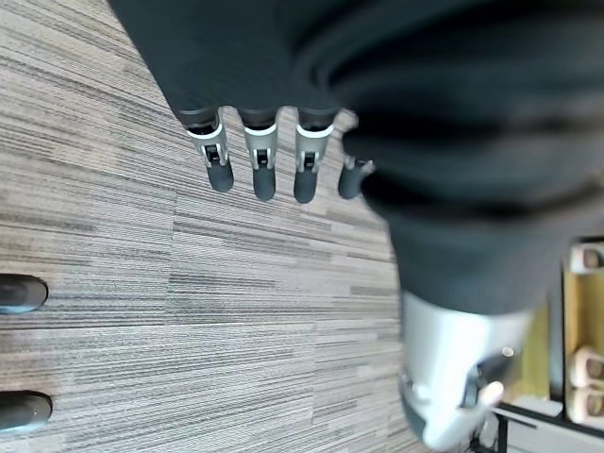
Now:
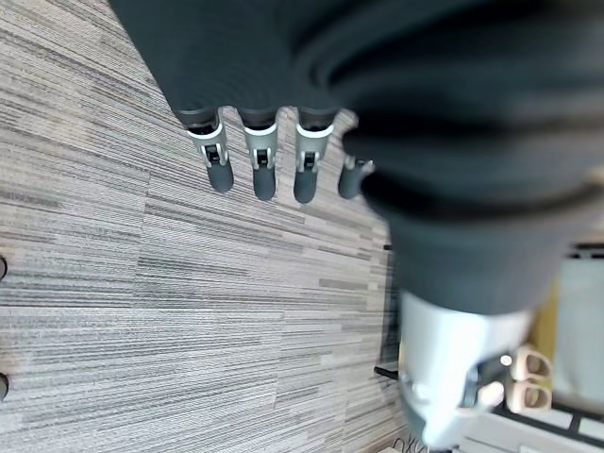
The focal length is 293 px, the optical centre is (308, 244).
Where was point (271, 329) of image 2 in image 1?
[303, 341]
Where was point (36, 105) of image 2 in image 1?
[68, 135]
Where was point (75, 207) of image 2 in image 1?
[109, 229]
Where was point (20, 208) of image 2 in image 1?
[58, 233]
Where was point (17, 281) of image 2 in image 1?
[58, 304]
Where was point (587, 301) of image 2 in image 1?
out of view
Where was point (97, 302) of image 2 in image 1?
[133, 320]
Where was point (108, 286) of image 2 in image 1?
[142, 304]
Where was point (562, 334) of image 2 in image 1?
out of view
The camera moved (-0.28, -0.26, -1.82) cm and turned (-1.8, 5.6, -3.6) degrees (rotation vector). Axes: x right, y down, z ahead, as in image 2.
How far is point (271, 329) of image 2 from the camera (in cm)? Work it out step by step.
Match in image 1: (303, 341)
Lens distortion: small
Without the rotation = (303, 341) rotated by (1.8, -5.6, 3.6) degrees = (269, 330)
Disparity in x = 269 - 271 = -2 px, too small to triangulate
Depth by eye ≈ 87.6 cm
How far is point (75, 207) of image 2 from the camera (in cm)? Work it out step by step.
Match in image 1: (109, 229)
Lens distortion: small
Without the rotation = (109, 229) rotated by (1.8, -5.6, 3.6) degrees = (65, 204)
Disparity in x = 65 - 75 = -10 px
Pixels from centre = 65 - 308 = -243 px
Depth = (focal length * move right - pixels from centre * move ahead) / disparity = (293 * (-0.28) - (-243) * (-1.82)) / (-10) = (-82.04 - 442.26) / (-10) = -524.3 / (-10) = 52.4 cm
